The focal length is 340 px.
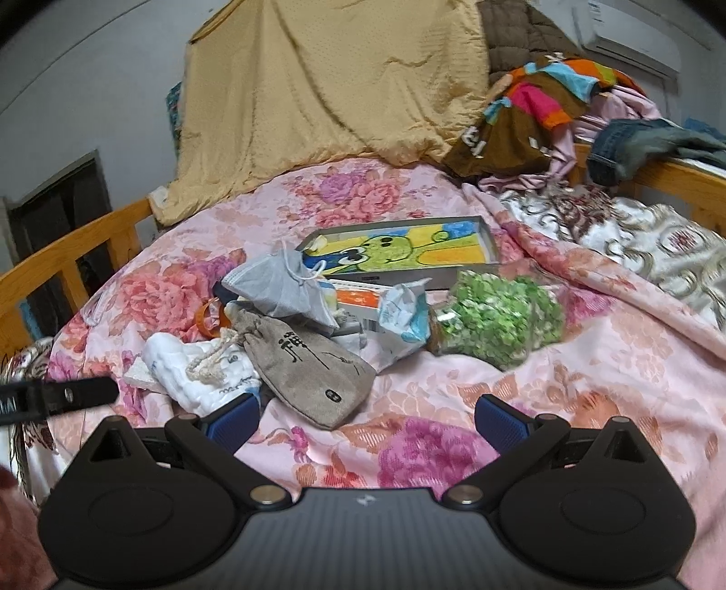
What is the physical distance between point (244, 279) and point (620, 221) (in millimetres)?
532

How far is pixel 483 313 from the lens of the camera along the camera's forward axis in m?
0.343

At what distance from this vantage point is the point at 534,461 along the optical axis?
6.5 centimetres

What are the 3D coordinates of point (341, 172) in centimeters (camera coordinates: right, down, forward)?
(-7.9, -42.2, 93.2)

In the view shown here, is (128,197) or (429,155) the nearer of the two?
(429,155)

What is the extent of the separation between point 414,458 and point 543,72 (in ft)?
3.066

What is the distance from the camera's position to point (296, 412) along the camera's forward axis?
10.38 inches

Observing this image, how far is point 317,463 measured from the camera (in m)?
0.228

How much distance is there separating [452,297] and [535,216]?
361 millimetres

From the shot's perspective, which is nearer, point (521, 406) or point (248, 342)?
point (521, 406)

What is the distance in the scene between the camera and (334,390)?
27.7cm

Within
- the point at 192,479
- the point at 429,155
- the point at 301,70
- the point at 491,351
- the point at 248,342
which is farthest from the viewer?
the point at 301,70

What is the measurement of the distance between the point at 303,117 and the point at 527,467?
1.213 meters

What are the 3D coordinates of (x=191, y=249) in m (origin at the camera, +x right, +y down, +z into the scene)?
(-0.343, -0.128, 0.583)

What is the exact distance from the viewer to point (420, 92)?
3.305ft

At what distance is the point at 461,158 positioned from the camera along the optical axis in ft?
2.752

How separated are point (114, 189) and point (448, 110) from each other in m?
1.633

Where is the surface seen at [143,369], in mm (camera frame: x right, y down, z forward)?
(-228, 55, 285)

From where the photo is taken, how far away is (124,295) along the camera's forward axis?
39.6 cm

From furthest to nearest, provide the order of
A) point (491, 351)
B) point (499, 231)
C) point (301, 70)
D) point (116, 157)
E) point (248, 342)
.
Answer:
point (116, 157)
point (301, 70)
point (499, 231)
point (491, 351)
point (248, 342)

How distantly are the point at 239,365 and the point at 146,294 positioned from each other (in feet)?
0.880

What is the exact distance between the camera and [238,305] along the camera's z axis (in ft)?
1.093
